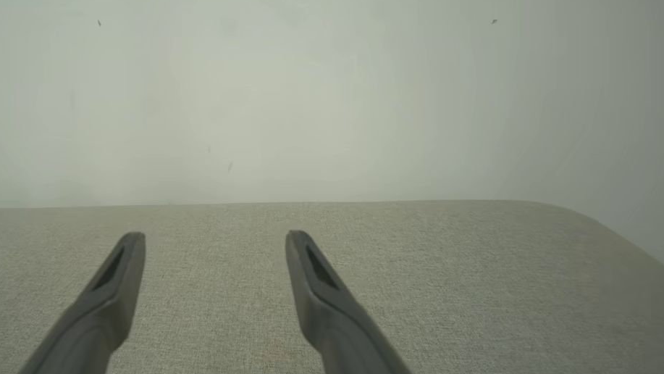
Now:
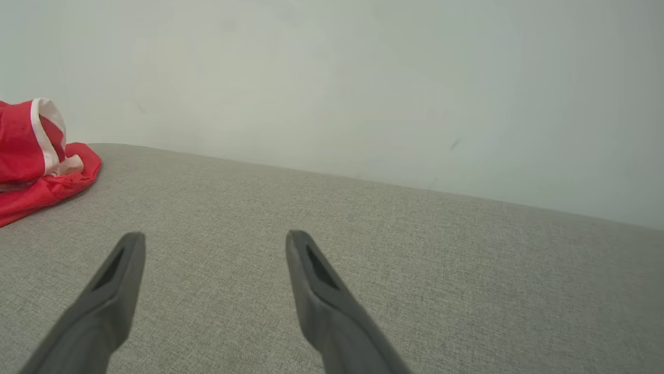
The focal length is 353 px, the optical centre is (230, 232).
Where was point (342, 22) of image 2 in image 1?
[121, 85]
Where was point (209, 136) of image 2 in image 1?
[31, 191]
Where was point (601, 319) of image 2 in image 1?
[274, 263]
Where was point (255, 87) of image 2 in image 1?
[63, 142]
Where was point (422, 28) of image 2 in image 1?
[179, 87]
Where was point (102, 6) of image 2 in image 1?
out of view
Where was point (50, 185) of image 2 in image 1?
out of view
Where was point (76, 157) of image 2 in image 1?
out of view
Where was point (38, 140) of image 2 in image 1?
out of view
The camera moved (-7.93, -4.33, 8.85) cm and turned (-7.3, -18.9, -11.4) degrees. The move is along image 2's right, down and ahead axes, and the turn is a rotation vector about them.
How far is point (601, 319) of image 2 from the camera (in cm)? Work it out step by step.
In image 1: (274, 263)
Lens distortion: too large to triangulate
Estimated depth ≈ 19.4 cm
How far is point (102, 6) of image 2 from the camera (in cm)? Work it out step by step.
In image 1: out of view, so can't triangulate
Estimated depth ≈ 63.0 cm
